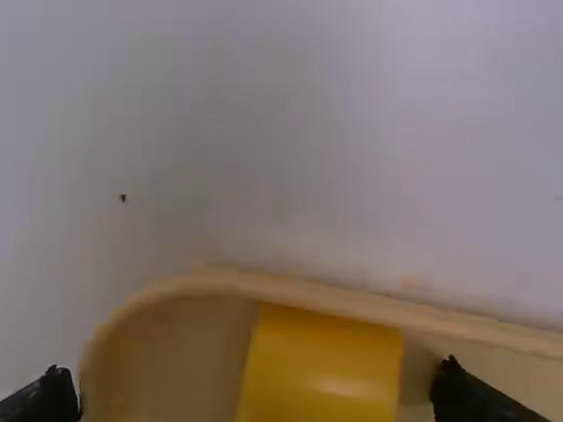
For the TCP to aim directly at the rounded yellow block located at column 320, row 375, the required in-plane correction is 0.5 in right and 0.6 in up.
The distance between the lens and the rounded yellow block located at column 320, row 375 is 3.1 in.
